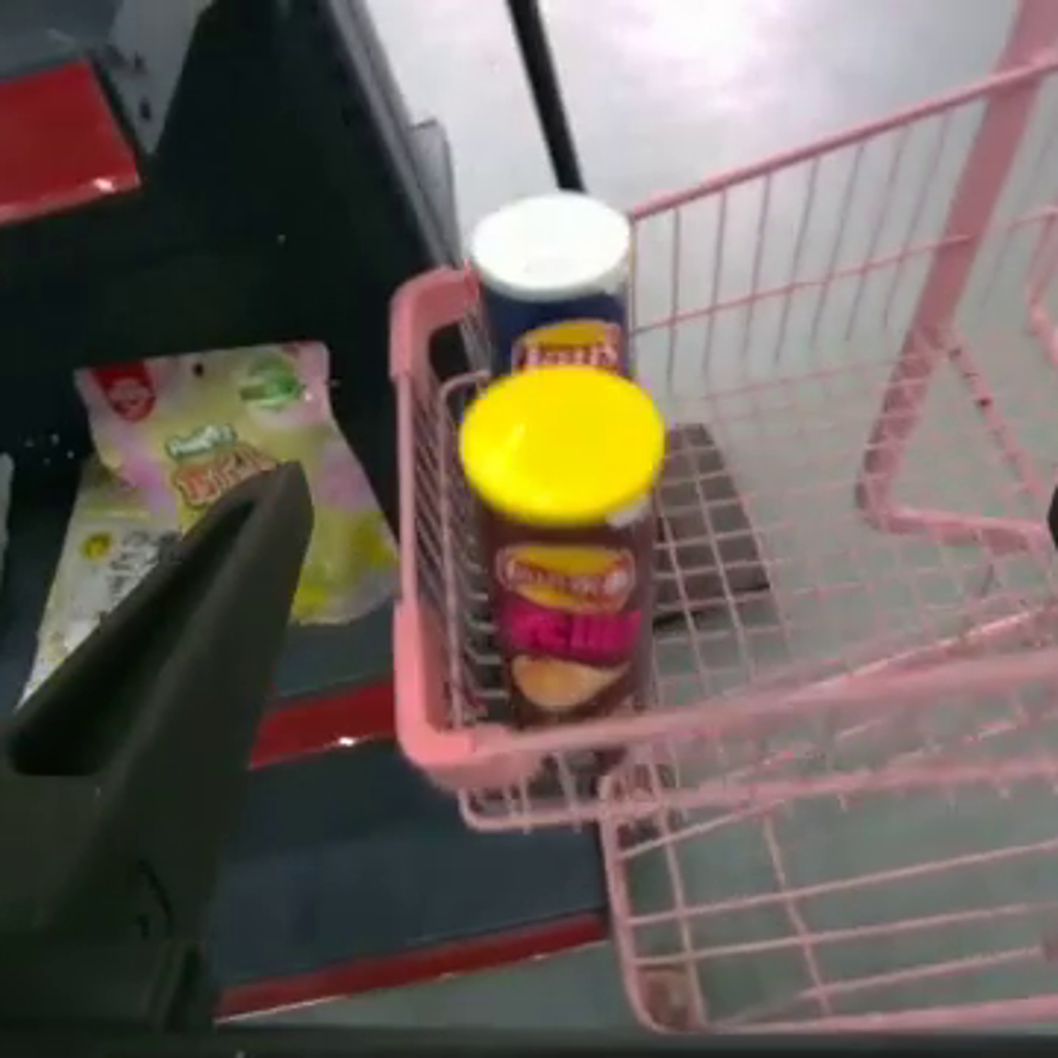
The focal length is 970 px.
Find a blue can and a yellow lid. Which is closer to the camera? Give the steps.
Blue can: pixel (551, 248), depth ≈ 40.2 cm
Yellow lid: pixel (562, 427), depth ≈ 32.6 cm
Depths: 32.6 < 40.2
Closer: yellow lid
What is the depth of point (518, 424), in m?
0.327
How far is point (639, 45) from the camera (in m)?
2.047
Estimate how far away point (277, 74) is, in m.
0.621
